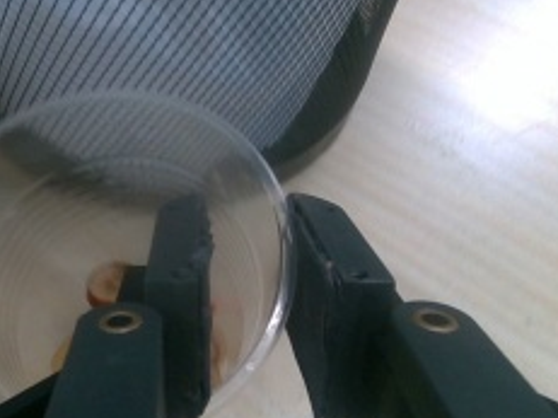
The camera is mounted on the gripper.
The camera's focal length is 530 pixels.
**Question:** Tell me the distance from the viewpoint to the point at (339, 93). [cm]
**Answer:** Around 22cm.

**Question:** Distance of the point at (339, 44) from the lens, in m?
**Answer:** Around 0.19m.

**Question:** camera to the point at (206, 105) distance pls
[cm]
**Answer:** Around 17cm.

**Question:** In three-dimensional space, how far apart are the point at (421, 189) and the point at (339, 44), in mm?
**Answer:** Around 76mm.

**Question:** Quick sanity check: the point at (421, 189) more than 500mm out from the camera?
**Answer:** No.

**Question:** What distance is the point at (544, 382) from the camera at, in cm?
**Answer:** Around 19cm.

